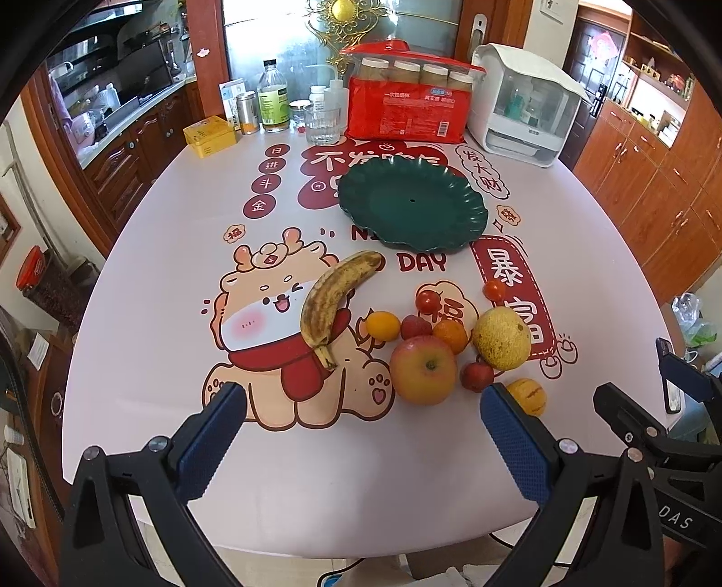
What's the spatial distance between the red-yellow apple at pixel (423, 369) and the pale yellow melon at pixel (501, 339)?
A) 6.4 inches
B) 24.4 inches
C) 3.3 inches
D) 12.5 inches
C
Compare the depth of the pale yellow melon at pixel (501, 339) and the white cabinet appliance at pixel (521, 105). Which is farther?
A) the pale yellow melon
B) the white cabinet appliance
B
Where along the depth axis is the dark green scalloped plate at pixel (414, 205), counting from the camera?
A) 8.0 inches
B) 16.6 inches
B
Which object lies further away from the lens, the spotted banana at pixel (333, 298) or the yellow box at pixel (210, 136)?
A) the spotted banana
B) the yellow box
B
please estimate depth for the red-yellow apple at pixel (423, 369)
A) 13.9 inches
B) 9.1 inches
B
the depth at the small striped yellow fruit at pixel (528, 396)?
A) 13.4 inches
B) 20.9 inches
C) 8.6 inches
C
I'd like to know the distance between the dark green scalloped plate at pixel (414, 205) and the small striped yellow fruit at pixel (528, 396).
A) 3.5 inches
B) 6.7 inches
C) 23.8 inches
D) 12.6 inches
D
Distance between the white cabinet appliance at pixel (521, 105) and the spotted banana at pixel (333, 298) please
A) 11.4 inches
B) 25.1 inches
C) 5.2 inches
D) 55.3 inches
B
